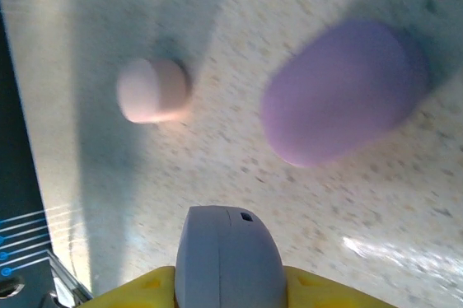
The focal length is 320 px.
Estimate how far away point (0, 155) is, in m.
0.670
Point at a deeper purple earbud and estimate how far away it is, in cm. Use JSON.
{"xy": [357, 81], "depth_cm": 9.7}
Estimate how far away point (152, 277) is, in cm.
8.3
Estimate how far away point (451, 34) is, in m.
0.099
